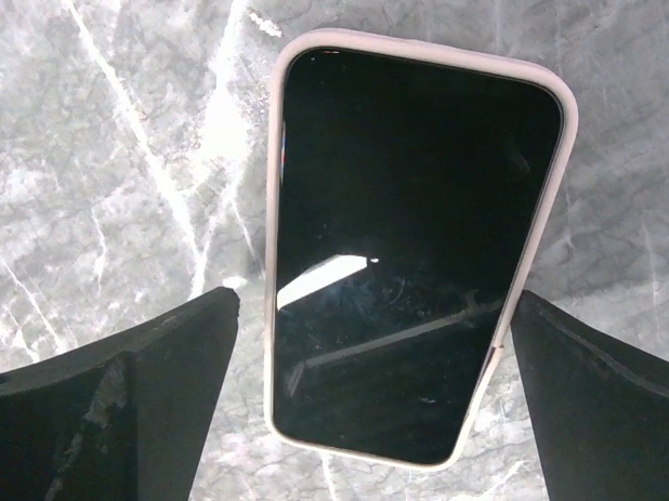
Figure out the distance from the fingertips to the beige case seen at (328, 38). Round it. Reply in plain English. The straight-line distance between the gripper tips and the beige case is 3 in.
If the gripper were to line up with the phone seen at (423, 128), would it shift left or right? Reply in plain English. Measured against the claw, the phone lies right.
How far from the camera would you say the phone is? Round it. Reply in plain English. The estimated depth of the phone from the camera is 5 in.
